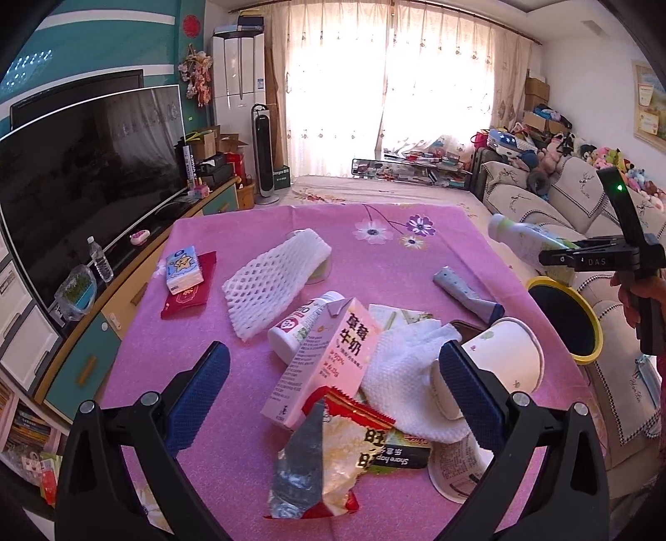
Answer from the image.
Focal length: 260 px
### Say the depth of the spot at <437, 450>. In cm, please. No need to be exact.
Its depth is about 16 cm.

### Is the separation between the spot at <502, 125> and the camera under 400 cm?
yes

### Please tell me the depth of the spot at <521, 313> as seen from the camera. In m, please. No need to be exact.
That's 0.29 m.

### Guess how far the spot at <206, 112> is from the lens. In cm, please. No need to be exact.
Around 186 cm.

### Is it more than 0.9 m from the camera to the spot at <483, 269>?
no

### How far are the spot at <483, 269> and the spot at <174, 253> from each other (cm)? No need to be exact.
Around 50 cm, point to point.

